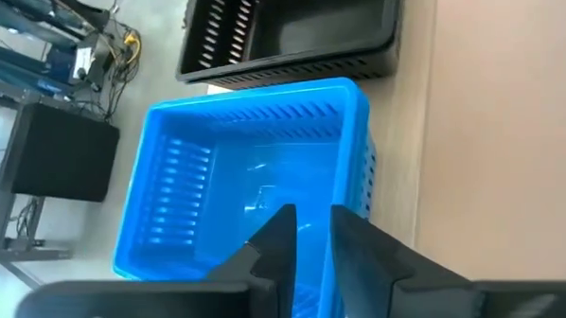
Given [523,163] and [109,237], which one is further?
[109,237]

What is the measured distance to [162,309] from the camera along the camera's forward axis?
3.5cm

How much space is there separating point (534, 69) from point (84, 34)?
3643mm

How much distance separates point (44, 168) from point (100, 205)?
0.477m

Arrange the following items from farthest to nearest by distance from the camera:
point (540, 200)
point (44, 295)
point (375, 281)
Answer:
point (540, 200) > point (375, 281) > point (44, 295)

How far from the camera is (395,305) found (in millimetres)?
55

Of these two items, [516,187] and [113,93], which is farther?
[113,93]

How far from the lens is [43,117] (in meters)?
2.041

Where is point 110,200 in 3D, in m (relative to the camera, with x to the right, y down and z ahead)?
(-1.302, 0.311, 2.302)

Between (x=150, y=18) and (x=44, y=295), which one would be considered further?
(x=150, y=18)

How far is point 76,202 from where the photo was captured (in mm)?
2615

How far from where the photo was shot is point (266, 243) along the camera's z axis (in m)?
0.074

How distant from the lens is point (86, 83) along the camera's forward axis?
281.7 centimetres

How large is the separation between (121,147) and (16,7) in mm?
1504

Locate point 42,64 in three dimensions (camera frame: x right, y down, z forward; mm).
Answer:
(-2206, -862, 2809)

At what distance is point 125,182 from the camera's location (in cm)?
224.1

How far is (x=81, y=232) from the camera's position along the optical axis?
2445 millimetres

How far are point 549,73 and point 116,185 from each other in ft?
8.284

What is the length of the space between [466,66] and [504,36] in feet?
0.145

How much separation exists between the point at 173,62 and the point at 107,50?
101.2 centimetres

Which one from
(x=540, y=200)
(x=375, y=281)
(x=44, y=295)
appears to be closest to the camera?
(x=44, y=295)

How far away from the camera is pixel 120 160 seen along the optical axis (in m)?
2.351

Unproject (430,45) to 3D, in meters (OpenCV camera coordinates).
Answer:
(0.171, -0.132, 0.355)
